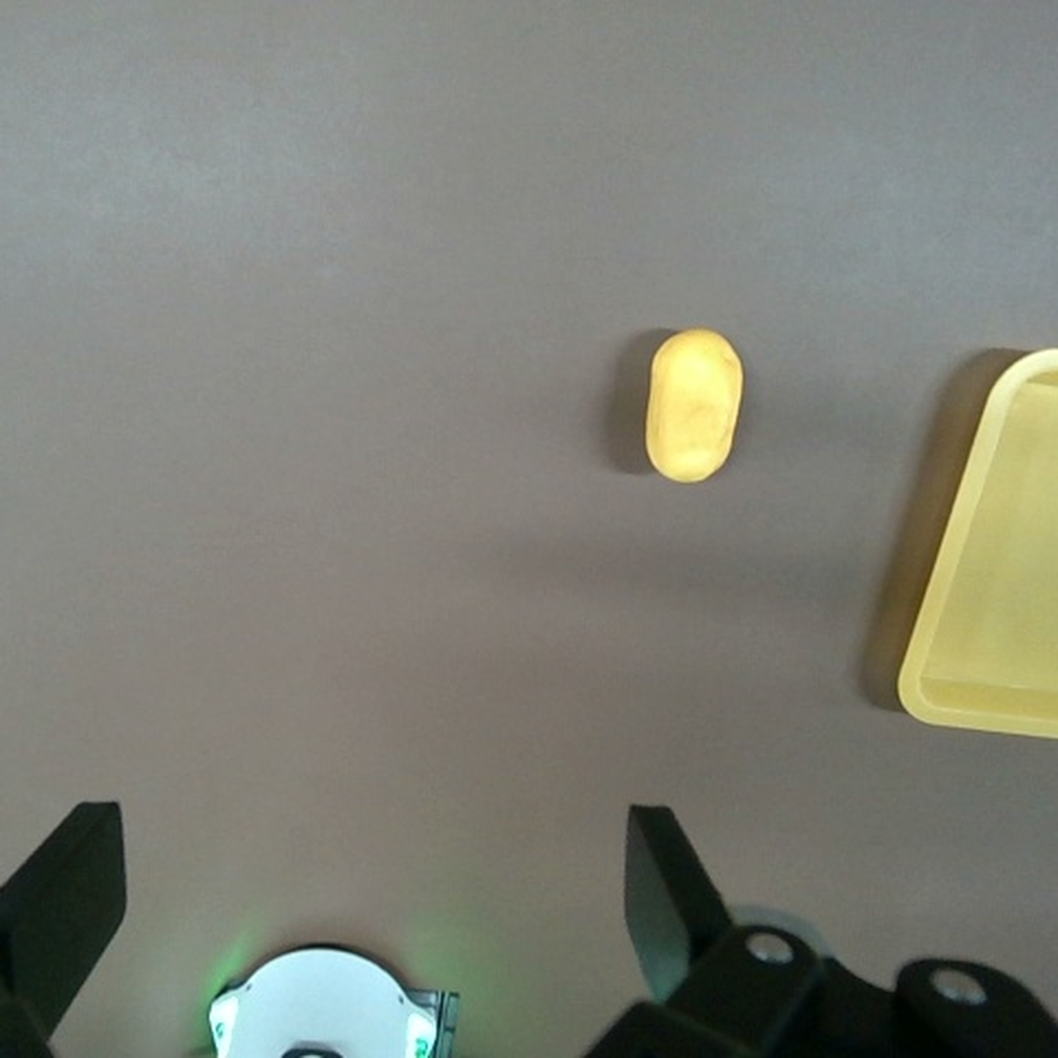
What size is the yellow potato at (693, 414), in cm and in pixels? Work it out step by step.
Real size ≈ 9.1 cm
Opposite edges: (686, 482), (702, 328)
Size in pixels = √((702 − 686)² + (482 − 328)²) = 155 px
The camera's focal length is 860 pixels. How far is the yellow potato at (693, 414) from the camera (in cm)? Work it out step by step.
Depth = focal length × real size ÷ size in pixels = 860 × 9.1 ÷ 155 = 50.5 cm
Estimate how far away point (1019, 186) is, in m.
0.51
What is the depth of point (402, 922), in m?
0.68
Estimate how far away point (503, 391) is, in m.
0.55
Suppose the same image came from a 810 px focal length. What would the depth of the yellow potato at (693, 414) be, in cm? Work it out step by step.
Depth = focal length × real size ÷ size in pixels = 810 × 9.1 ÷ 155 = 47.6 cm
